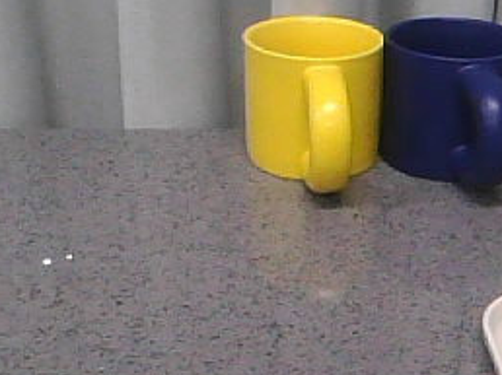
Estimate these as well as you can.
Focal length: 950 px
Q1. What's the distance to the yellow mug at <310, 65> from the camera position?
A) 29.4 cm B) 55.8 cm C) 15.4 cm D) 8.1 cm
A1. B)

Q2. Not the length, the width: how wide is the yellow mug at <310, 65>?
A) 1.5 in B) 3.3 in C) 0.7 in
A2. B)

